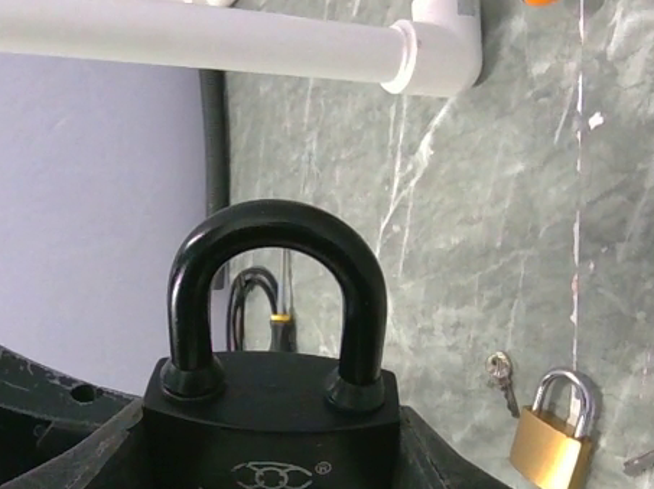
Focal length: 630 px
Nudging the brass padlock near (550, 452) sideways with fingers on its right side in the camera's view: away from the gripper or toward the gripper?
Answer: toward the gripper
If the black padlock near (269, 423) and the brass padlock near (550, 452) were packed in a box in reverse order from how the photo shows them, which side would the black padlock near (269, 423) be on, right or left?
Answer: right
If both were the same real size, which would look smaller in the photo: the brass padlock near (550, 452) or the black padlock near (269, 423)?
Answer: the brass padlock
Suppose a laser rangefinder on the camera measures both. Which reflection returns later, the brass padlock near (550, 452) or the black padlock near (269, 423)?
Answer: the brass padlock
